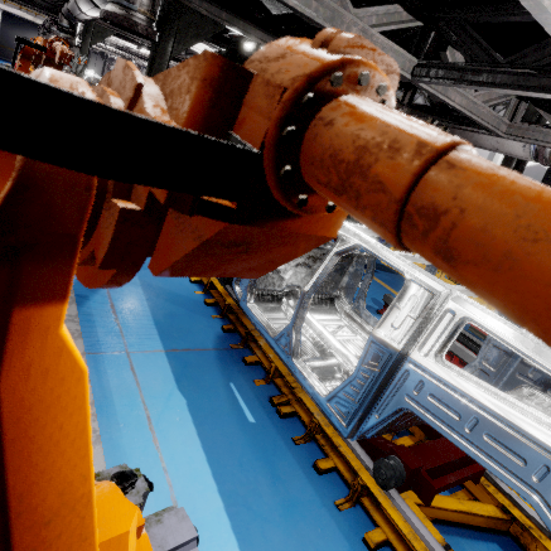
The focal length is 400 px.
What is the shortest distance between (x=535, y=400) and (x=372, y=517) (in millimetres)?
1706

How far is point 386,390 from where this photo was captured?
2.89 metres

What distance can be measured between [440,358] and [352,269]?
10.4ft

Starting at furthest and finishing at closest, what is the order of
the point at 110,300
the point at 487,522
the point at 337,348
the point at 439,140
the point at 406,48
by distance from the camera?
the point at 406,48 → the point at 110,300 → the point at 337,348 → the point at 487,522 → the point at 439,140

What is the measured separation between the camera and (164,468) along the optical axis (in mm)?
3067

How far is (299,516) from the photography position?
301 cm

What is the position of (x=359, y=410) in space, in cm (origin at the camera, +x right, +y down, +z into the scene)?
(63, 97, 298)

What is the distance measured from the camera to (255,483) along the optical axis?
10.4 feet

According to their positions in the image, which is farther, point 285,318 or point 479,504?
point 285,318

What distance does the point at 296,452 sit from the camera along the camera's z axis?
3569mm

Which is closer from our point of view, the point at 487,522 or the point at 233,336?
the point at 487,522

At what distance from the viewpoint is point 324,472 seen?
3415 mm

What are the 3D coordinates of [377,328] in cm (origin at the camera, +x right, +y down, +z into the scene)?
(75, 38, 292)

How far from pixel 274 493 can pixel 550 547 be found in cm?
216

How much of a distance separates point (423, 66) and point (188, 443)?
13.3 feet

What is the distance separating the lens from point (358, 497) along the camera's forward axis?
10.5 ft

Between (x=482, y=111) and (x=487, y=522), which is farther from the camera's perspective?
(x=482, y=111)

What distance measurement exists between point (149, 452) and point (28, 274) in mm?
2836

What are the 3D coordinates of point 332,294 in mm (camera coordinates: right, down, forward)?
(836, 255, 5772)

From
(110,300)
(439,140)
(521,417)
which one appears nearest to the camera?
(439,140)

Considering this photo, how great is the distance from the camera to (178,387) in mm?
3881

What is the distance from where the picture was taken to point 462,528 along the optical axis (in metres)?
3.31

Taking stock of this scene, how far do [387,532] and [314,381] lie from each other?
116 cm
